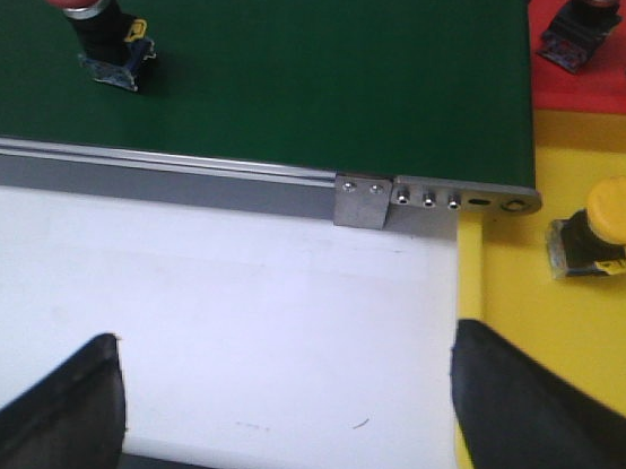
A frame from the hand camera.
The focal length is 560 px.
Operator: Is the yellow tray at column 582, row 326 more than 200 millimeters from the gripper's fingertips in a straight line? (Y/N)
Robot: Y
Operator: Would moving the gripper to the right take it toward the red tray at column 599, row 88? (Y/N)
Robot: Y
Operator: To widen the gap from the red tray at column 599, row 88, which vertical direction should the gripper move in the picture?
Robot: Down
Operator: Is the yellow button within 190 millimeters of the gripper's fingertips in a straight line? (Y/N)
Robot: N
